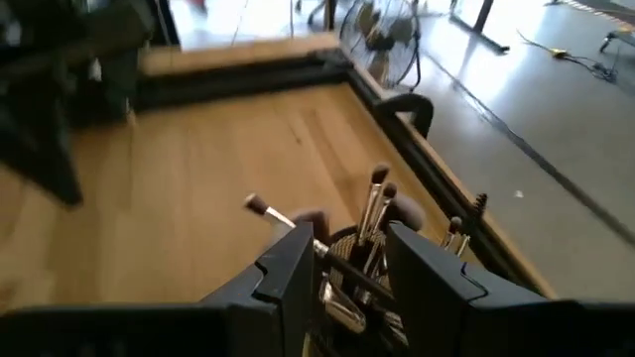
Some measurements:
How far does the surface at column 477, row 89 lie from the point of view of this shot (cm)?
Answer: 217.8 cm
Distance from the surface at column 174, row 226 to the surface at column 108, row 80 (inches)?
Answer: 9.1 in
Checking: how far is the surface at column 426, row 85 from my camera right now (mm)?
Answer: 2185 mm
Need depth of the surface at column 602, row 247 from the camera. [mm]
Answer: 1341 mm
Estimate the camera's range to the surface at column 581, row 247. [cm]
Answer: 133.7 cm
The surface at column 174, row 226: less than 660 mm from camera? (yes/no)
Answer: yes
